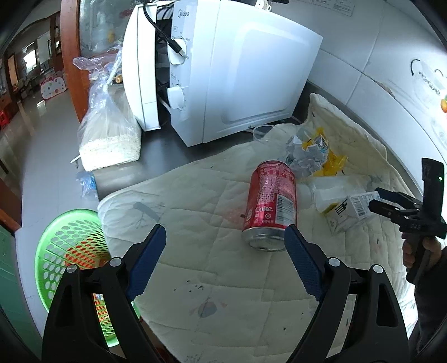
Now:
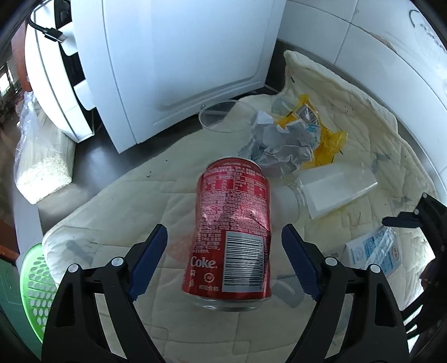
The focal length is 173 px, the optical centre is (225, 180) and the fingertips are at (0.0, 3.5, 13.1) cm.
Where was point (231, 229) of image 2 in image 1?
[279, 193]
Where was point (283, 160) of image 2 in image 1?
[304, 167]
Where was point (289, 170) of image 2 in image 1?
[306, 174]
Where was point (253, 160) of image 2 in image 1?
[287, 164]
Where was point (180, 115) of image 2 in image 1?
[234, 129]
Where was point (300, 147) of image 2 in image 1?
[314, 161]
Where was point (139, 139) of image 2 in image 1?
[205, 140]
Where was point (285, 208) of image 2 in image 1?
[303, 196]
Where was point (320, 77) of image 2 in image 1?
[333, 115]
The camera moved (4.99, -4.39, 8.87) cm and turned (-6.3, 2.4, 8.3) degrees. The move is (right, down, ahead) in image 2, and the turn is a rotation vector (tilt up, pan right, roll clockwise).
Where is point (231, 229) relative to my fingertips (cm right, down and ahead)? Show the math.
Match in image 1: (279, 193)
Lens distortion: small
Without the rotation = (279, 193) rotated by (6.3, -2.4, -8.3) degrees = (271, 167)
Parallax in y = 167 − 229 = -62 px
Pixels from centre = 167 − 180 = -13 px
Depth = (focal length × move down − pixels from centre × move ahead) ÷ parallax = (173 × (-4.39) − (-13) × 8.87) ÷ (-62) = (-759.47 − (-115.31)) ÷ (-62) = -644.16 ÷ (-62) = 10.4 cm
Right of the camera = (x − centre x) × depth ÷ focal length = (231 − 225) × 10.4 ÷ 173 = 0.4 cm
Down from the camera = (y − centre y) × depth ÷ focal length = (229 − 180) × 10.4 ÷ 173 = 2.9 cm
Offset = (right, down, depth) − fingertips = (0.4, 2.9, 10.4) − (0.0, 3.5, 13.1) = (0.4, -0.6, -2.7) cm
Would the fingertips close on that exact spot? maybe
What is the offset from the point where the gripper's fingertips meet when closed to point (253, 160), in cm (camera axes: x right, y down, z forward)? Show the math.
Match in image 1: (287, 164)
Lens distortion: too large to triangulate
Estimated depth ≈ 15.2 cm
Right of the camera = (x − centre x) × depth ÷ focal length = (253 − 225) × 15.2 ÷ 173 = 2.5 cm
Down from the camera = (y − centre y) × depth ÷ focal length = (160 − 180) × 15.2 ÷ 173 = -1.8 cm
Offset = (right, down, depth) − fingertips = (2.5, -1.8, 15.2) − (0.0, 3.5, 13.1) = (2.5, -5.3, 2.1) cm
Would the fingertips close on that exact spot? no
